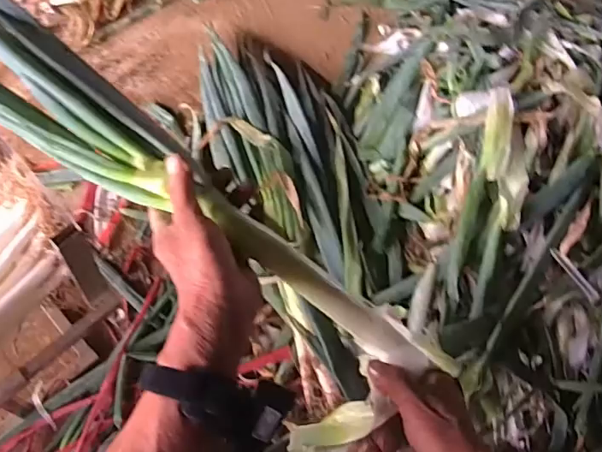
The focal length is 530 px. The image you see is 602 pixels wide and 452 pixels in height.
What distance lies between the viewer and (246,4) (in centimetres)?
140.9

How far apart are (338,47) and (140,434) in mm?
1191

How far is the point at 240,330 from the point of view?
369 mm

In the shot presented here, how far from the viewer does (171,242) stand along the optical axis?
1.278ft

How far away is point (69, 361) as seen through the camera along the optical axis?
33.67 inches

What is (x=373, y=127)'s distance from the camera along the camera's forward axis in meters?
1.084

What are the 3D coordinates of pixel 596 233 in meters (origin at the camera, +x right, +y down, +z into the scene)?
(0.553, 0.017, 0.867)

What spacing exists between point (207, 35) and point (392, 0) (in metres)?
0.575

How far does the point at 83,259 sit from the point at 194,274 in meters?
0.369

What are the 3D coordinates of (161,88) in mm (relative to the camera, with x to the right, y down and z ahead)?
(-338, -340, 1225)

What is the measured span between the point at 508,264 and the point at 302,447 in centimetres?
58.7

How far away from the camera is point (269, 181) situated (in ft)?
3.233

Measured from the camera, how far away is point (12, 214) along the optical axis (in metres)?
0.706

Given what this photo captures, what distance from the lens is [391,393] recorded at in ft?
1.352

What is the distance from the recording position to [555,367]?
0.858 m

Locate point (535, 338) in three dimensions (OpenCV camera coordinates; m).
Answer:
(0.438, 0.205, 0.887)
